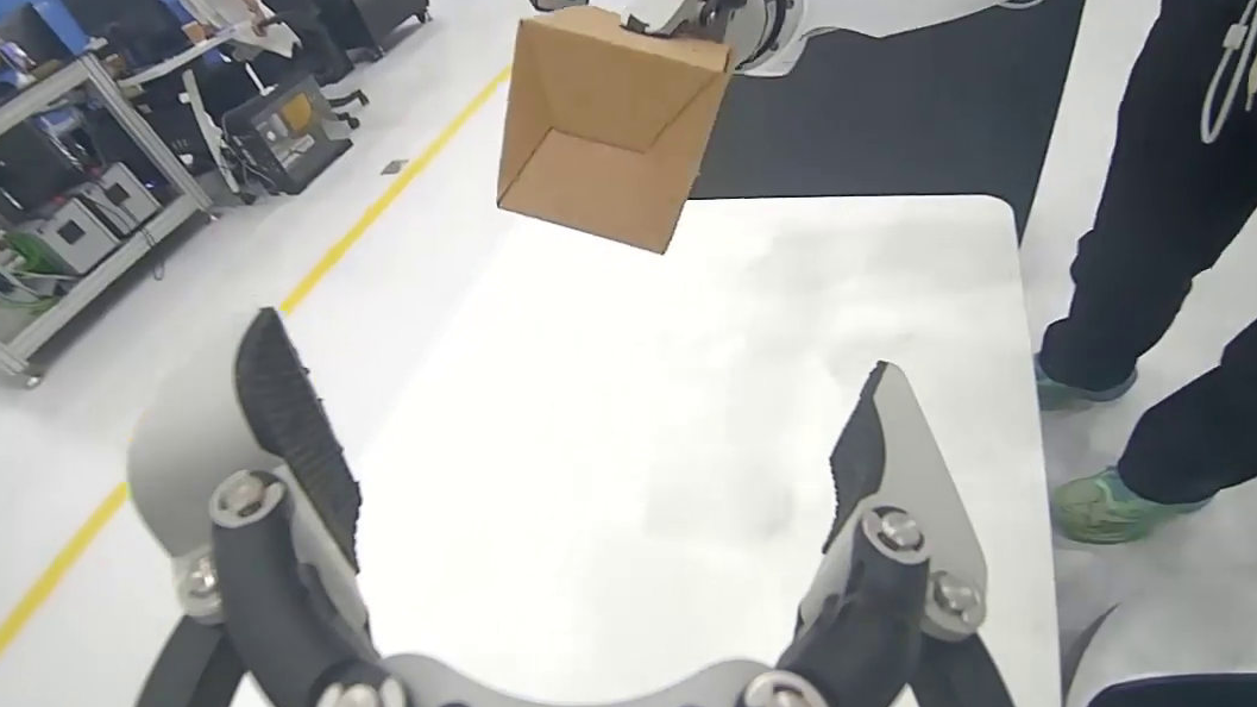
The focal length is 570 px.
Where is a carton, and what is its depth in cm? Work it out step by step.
Position in the image: (601, 131)
Opposite edges: (508, 96), (705, 153)
Span in the image = √((705 - 508)² + (153 - 96)²) = 205 px
Real span ≈ 8.4 cm
Distance = focal length · real span / span in the image = 570 · 8.4 / 205 = 23.4 cm
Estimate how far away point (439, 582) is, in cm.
48.3
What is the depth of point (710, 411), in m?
0.514
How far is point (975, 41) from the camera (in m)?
0.930
